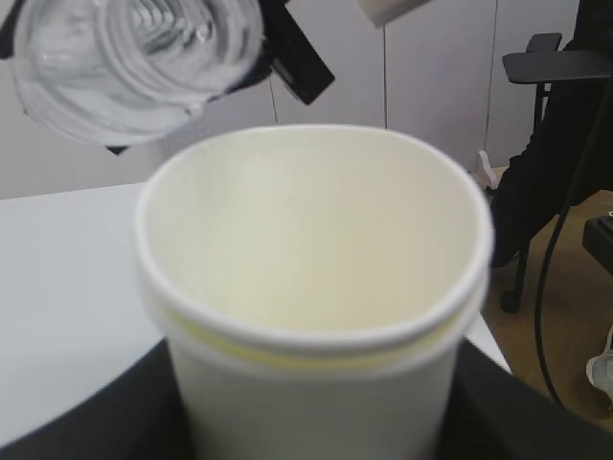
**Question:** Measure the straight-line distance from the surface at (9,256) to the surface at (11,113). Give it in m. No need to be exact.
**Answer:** 0.42 metres

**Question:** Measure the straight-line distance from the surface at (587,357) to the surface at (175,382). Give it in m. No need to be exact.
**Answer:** 1.38 metres

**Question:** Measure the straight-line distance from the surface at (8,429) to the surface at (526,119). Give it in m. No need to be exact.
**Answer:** 1.98 metres

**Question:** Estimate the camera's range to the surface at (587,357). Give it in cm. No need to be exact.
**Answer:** Roughly 120 centimetres.

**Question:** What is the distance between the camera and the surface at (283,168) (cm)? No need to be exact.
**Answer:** The surface at (283,168) sits about 11 centimetres away.

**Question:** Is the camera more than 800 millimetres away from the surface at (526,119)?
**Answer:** Yes.

